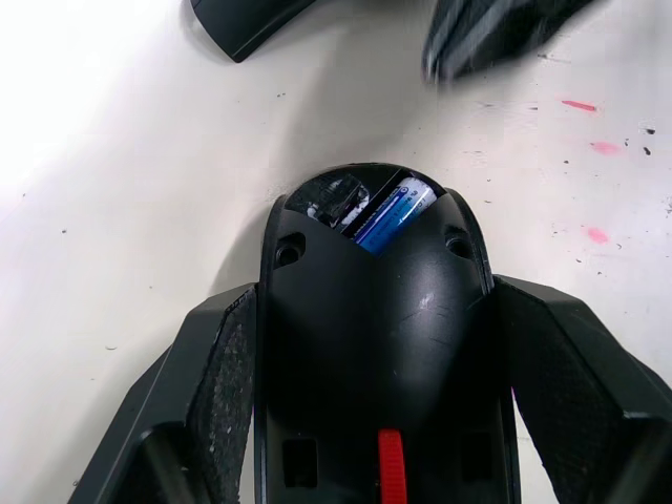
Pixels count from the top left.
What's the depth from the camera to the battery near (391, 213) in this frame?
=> Estimated at 0.101 metres.
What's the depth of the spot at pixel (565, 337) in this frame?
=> Estimated at 0.066 metres.
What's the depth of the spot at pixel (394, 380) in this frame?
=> Estimated at 0.084 metres.
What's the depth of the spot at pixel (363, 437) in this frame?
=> Estimated at 0.081 metres.
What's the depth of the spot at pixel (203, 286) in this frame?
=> Estimated at 0.138 metres.
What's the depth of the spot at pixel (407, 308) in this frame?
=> Estimated at 0.089 metres.
